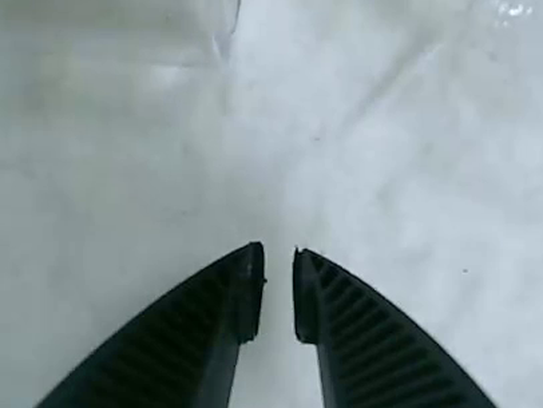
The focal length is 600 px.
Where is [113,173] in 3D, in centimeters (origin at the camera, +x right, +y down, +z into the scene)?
(-3.8, -0.7, 14.8)

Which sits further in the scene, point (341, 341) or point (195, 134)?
point (195, 134)

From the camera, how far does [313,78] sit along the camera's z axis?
5.62 inches

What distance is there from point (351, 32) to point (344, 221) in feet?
0.148

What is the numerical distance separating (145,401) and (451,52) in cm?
10.2

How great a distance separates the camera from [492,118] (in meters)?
0.141

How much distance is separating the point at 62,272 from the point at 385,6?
0.101 metres

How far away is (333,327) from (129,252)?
62mm

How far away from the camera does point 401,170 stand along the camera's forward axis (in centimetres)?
14.3

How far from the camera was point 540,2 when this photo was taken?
0.138 metres

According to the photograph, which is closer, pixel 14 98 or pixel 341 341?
pixel 341 341

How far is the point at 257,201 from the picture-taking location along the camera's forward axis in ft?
0.478

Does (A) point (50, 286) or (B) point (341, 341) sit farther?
(A) point (50, 286)

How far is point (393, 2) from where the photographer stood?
14.1cm

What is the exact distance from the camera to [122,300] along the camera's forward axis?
149mm

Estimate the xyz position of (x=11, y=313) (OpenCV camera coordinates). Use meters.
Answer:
(-0.063, 0.027, 0.151)

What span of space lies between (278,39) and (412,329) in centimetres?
7.5

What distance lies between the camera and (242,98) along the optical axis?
14.4 cm

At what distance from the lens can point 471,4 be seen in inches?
5.48

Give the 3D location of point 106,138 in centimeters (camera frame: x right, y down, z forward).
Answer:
(-4.0, -1.6, 14.7)

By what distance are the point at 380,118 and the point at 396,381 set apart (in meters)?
0.069
